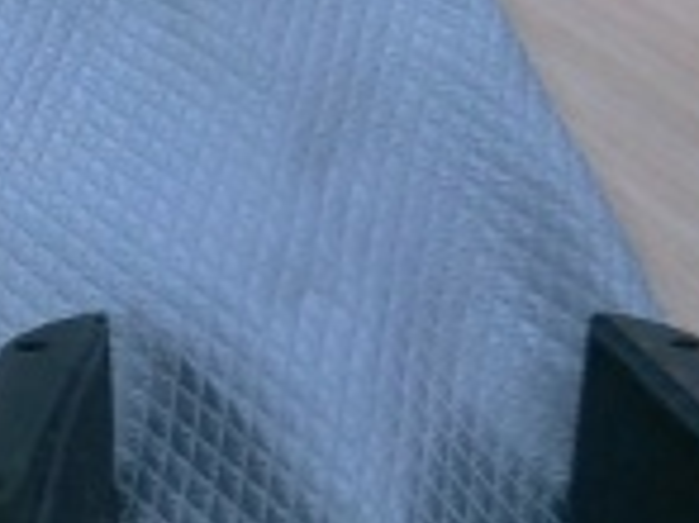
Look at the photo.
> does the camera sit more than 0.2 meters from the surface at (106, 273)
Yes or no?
no
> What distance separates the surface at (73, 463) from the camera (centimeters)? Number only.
7.6
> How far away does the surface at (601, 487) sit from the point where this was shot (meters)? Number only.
0.087
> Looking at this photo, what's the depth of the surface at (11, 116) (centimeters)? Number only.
12.4
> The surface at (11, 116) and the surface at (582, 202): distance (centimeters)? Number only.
6.7
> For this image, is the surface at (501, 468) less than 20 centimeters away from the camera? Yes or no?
yes
